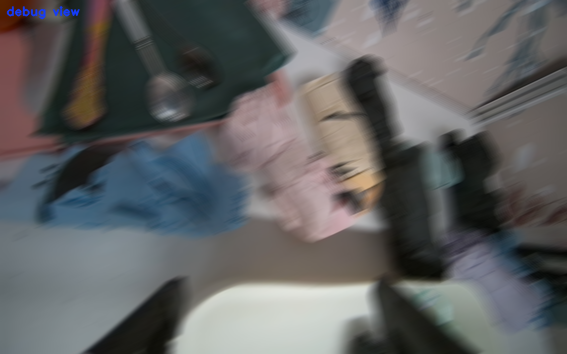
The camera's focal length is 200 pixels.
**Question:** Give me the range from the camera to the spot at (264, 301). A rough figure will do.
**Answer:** The camera is 211 mm from the spot at (264, 301).

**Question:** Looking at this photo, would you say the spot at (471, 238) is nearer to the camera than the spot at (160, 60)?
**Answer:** no

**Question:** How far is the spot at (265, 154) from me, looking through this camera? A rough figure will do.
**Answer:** The spot at (265, 154) sits about 209 mm away.

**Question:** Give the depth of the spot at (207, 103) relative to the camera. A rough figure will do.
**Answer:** The spot at (207, 103) sits about 246 mm away.

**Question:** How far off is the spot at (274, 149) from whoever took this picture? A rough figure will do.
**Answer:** 208 mm from the camera.

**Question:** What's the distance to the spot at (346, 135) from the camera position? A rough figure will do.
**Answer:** The camera is 274 mm from the spot at (346, 135).

